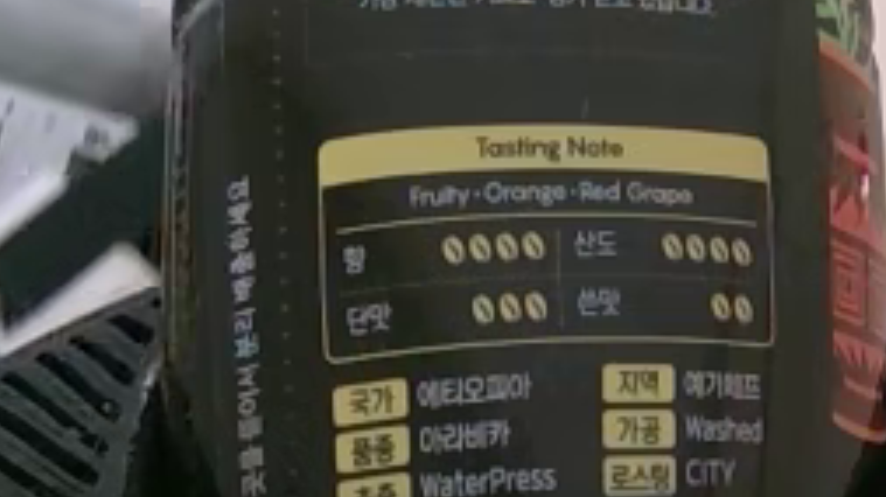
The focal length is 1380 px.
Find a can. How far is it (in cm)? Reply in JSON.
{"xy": [541, 491], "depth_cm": 9.1}
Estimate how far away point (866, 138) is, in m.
0.108
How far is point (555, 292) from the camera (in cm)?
9.3
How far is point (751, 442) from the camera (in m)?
0.096
